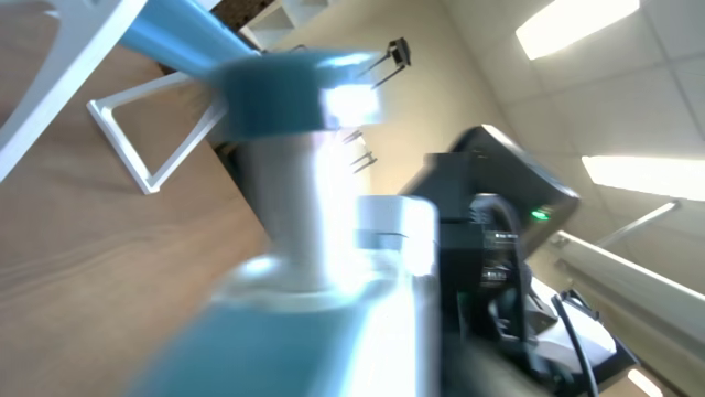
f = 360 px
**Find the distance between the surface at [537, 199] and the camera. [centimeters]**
around 17.1 centimeters

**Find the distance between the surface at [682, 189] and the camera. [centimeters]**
around 271.6 centimeters

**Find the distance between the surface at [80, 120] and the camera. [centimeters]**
around 53.4 centimeters

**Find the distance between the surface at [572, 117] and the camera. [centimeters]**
around 331.0 centimeters

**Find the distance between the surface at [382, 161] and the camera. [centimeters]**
around 413.9 centimeters

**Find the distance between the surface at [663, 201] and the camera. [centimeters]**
around 293.1 centimeters

